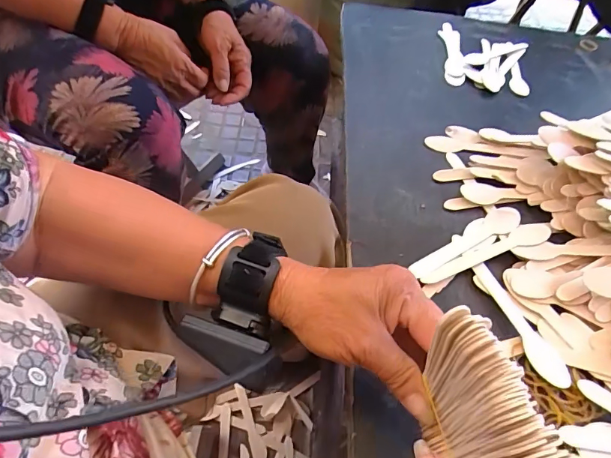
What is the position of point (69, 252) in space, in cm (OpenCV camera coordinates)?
(-17.3, 1.7, 31.3)

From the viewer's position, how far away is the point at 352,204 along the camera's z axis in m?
0.459

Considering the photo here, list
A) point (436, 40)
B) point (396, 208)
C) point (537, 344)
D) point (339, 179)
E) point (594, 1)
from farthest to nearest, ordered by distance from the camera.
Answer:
1. point (594, 1)
2. point (339, 179)
3. point (436, 40)
4. point (396, 208)
5. point (537, 344)

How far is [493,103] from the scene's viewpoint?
59.7 centimetres

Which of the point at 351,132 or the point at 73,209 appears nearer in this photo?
the point at 73,209

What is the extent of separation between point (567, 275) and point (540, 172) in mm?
151

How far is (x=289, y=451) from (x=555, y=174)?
0.587 m

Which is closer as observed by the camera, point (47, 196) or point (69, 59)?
point (47, 196)

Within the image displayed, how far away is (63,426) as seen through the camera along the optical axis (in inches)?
5.99

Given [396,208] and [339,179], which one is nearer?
[396,208]

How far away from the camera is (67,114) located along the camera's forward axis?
463mm

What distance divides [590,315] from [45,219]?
46.3 centimetres

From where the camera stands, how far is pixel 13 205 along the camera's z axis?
27.8cm

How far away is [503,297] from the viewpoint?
0.394 meters

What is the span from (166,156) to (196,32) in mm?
290

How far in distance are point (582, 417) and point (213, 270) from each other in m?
0.312

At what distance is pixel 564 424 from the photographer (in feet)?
1.065

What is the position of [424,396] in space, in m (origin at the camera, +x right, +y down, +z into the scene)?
(0.074, 0.103, 0.260)

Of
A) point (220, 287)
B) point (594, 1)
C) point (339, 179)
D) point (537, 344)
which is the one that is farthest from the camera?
point (594, 1)

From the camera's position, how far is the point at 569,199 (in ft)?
1.504

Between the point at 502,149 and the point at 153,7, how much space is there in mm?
569

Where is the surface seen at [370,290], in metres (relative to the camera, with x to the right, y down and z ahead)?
(0.041, 0.038, 0.263)

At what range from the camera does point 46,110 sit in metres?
0.496
